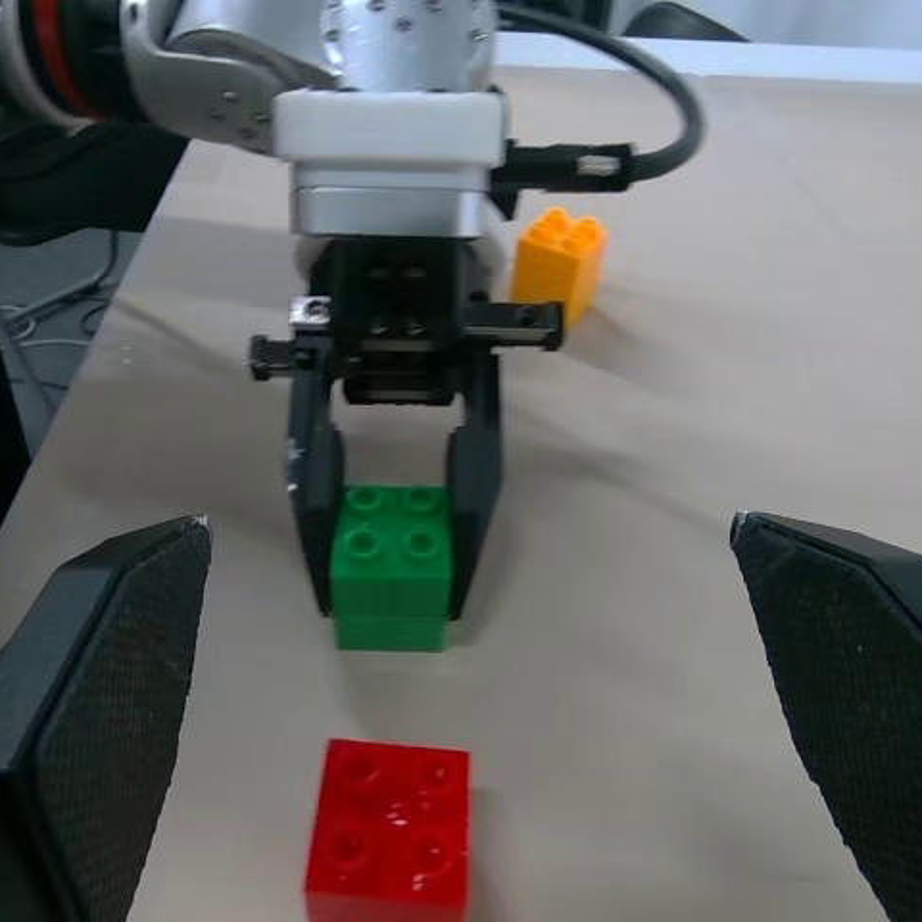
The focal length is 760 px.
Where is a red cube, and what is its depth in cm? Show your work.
Position in the image: (392, 830)
Endpoints: (314, 830), (467, 830)
Size in pixels = 467 - 314 = 153 px
Actual size ≈ 3.1 cm
Depth = focal length × actual size / size in pixels = 760 × 3.1 / 153 = 15.4 cm
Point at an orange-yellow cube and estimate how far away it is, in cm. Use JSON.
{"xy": [558, 264], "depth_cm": 31.8}
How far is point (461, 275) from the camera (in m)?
0.207
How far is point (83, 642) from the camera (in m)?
0.066
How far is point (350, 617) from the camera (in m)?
0.208
